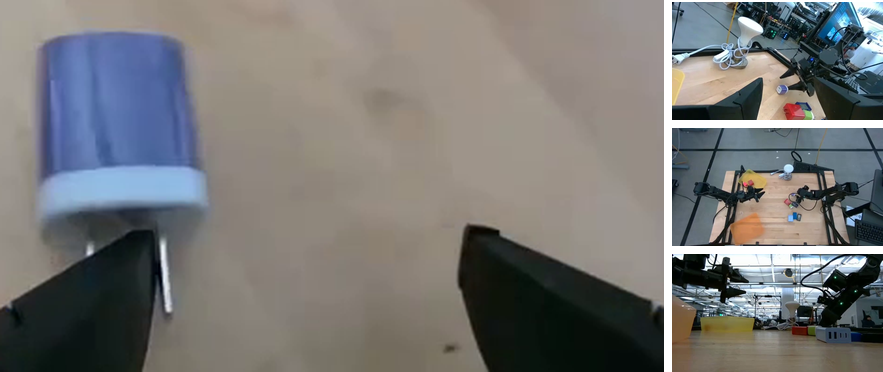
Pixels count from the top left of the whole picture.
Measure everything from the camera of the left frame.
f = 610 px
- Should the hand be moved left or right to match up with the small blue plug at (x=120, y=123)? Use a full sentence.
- Relative to the gripper, the small blue plug at (x=120, y=123) is on the left.
